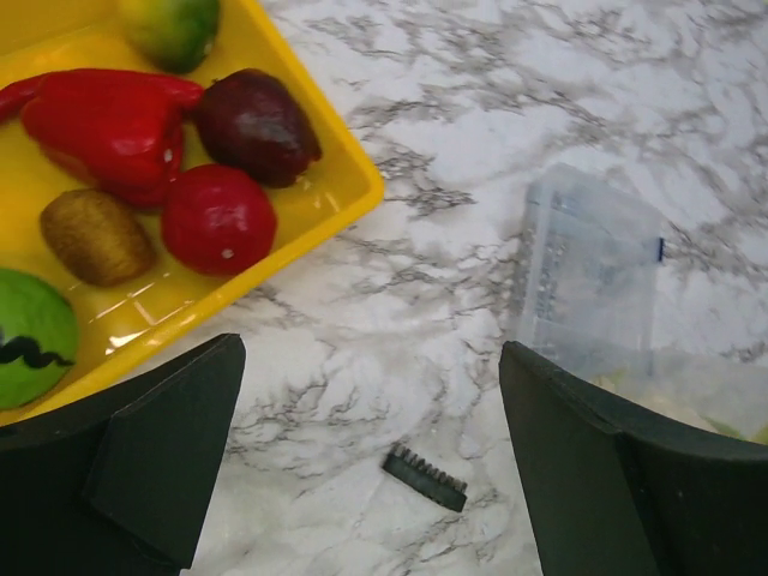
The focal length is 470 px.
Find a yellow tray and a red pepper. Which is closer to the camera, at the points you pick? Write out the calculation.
Yellow tray: pixel (360, 179), depth ≈ 34.5 cm
Red pepper: pixel (102, 120), depth ≈ 28.0 cm
Compare the depths: 28.0 < 34.5
Closer: red pepper
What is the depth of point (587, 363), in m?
0.446
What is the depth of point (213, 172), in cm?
29.4
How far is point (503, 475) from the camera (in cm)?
40.5
